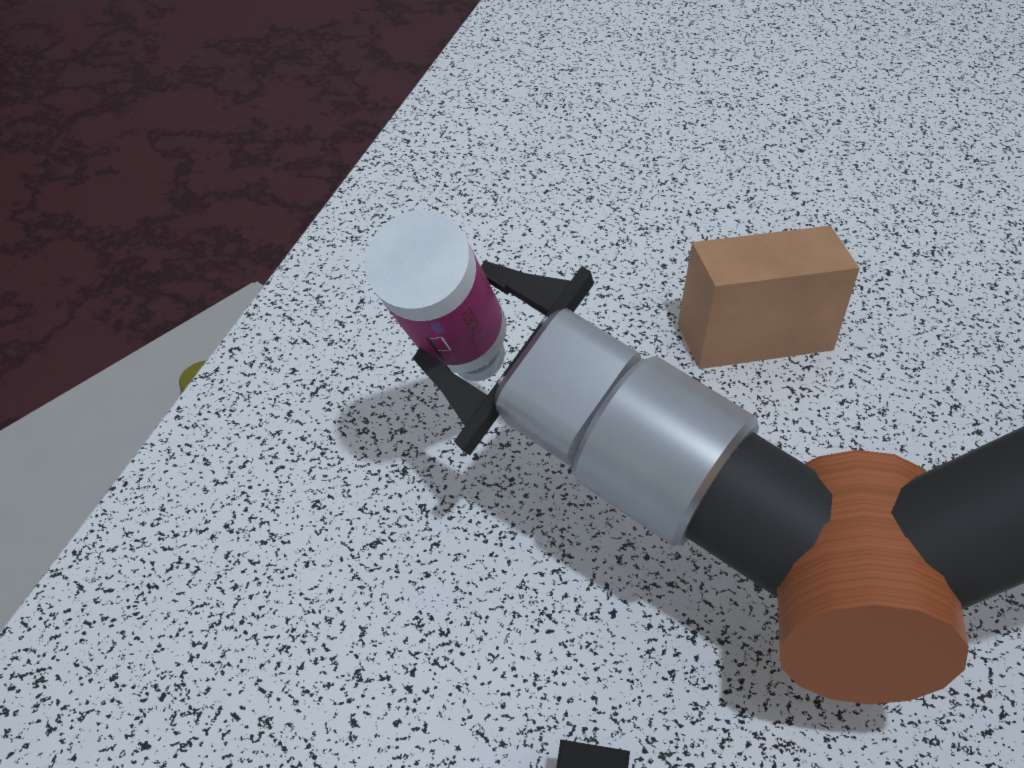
farther target (the block located at (x=766, y=296), the bottle located at (x=438, y=292)) = block
the spot at (x=159, y=158) depth from viewpoint (inches) = 96
camera depth of the spot at (x=846, y=643) (inches) = 17
distance from camera to the spot at (x=973, y=323) (inches) = 27
measured depth of the spot at (x=835, y=604) (inches) = 16
spatial distance the bottle located at (x=438, y=292) to the block located at (x=766, y=296) (inches) = 9
the spot at (x=824, y=509) distance from viewpoint (inches) = 18
distance camera to the spot at (x=658, y=36) (inches) = 37
